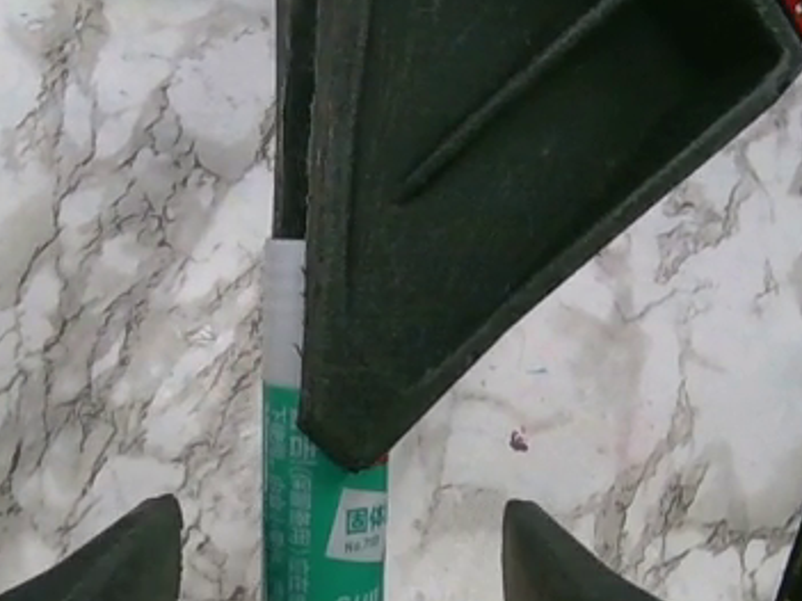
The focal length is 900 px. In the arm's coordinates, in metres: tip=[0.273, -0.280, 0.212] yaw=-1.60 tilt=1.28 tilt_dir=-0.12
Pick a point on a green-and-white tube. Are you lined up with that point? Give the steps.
Green-and-white tube: pixel (321, 510)
Going straight down, the gripper lands at: (341, 522)
Offset right in the image ~ -0.008 m
Offset up in the image ~ -0.005 m
Image right, in the arm's axes = (cos(yaw), sin(yaw)) = (cos(-1.60), sin(-1.60)) = (-0.029, -1.000)
Image up, in the arm's axes = (-sin(yaw), cos(yaw)) = (1.000, -0.029)
Move = offset right * image right + offset up * image up = -0.008 * (-0.029, -1.000) + (-0.005) * (1.000, -0.029) = (-0.005, 0.008) m
New position = tip + move = (0.273, -0.280) + (-0.005, 0.008) = (0.268, -0.272) m
Distance to move = sqrt((-0.005)**2 + 0.008**2) = 0.009 m
Lined up (within 0.02 m)? 0.009 < 0.02, so yes
